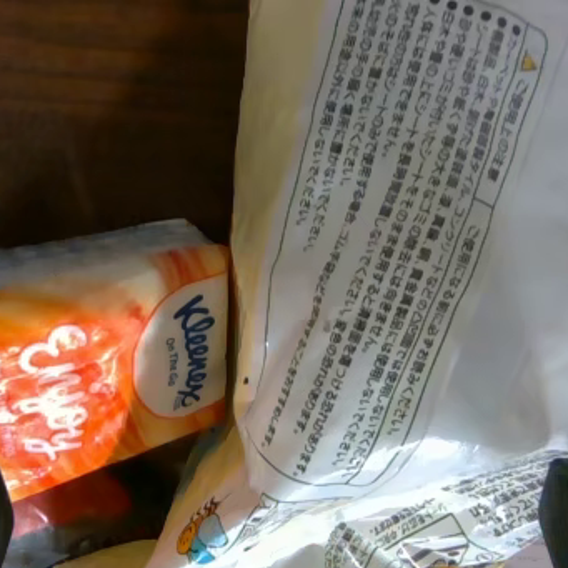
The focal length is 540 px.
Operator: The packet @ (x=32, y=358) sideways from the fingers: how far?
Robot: 4.6 centimeters to the left to line up with the packet @ (x=32, y=358).
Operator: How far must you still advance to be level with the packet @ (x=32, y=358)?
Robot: Roughly 1.6 centimeters ahead of the tips.
